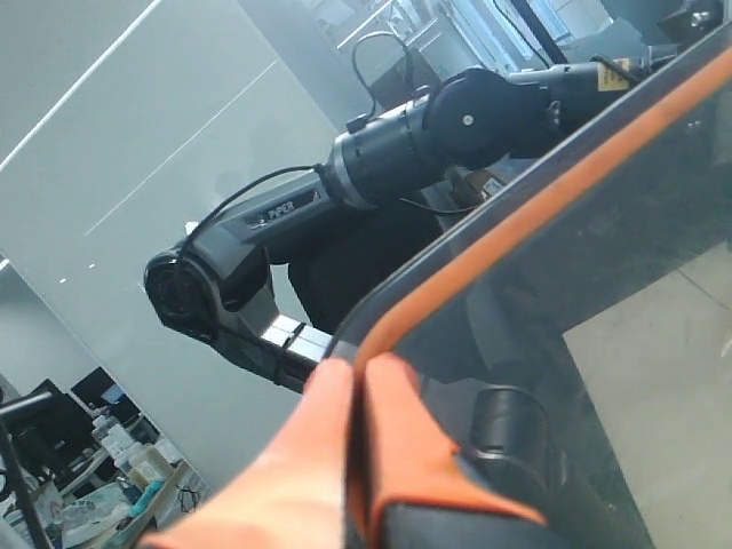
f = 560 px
proximity winner point (352, 380) vs point (32, 21) = Point (352, 380).
dist point (60, 21) to point (254, 92) = 0.60 m.
point (135, 239) distance from lens = 1.82 m.
greater camera distance (point (254, 92), point (167, 476)) = Point (167, 476).
lens-to-point (60, 21) distance = 1.66 m.
